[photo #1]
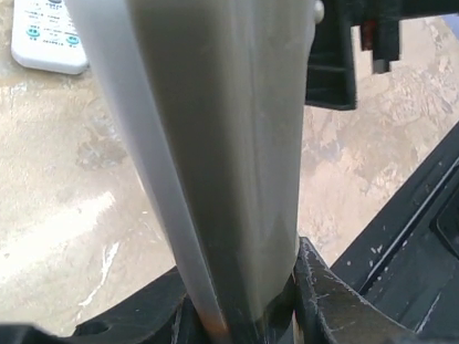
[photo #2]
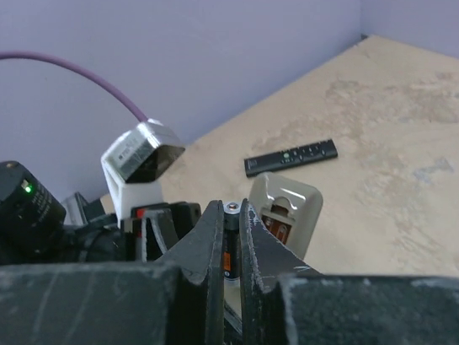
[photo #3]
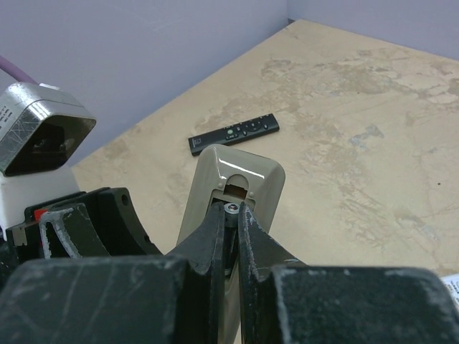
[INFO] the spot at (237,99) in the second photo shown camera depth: 70.3 cm.
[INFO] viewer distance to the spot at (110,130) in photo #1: 33.6 cm.
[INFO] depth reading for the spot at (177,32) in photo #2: 57.1 cm.
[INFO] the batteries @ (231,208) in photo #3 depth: 13.3 cm.
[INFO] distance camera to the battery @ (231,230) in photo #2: 12.8 cm.
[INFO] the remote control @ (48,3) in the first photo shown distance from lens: 32.8 cm.
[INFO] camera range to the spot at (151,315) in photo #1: 8.1 cm.
